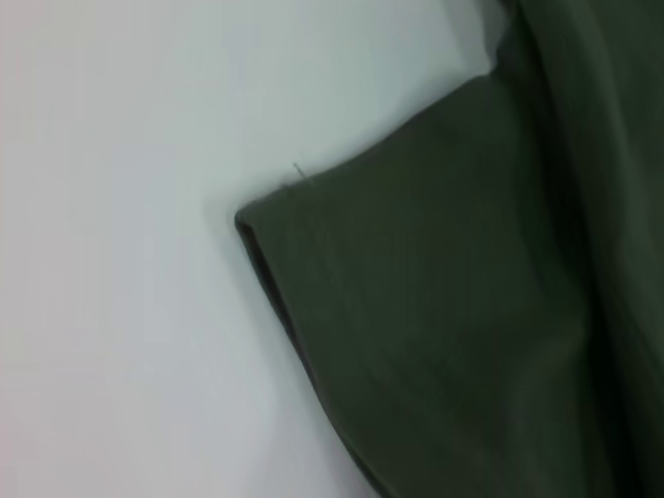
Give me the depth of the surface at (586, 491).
21.3cm
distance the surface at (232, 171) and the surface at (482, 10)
9.1cm
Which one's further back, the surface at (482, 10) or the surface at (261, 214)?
The surface at (482, 10)
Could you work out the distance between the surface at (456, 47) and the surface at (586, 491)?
11.8cm
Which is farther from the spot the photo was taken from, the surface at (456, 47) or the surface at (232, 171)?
The surface at (456, 47)
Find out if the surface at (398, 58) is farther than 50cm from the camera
No
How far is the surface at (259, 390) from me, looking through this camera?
18.9cm
